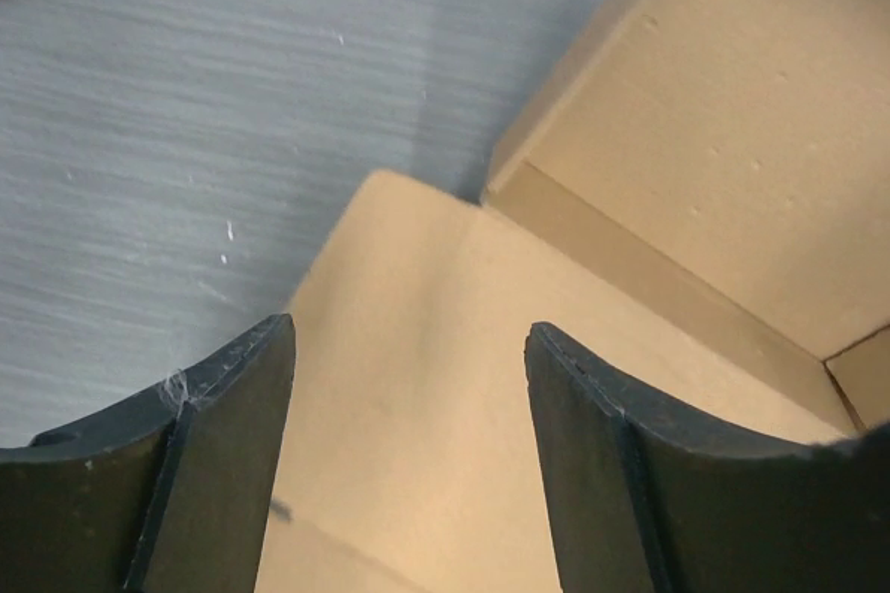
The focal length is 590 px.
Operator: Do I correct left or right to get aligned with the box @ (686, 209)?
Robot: right
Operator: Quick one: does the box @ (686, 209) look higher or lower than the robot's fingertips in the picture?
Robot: higher
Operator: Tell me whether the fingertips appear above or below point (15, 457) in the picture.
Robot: above
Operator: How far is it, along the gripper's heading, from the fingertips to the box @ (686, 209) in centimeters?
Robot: 15.3 cm
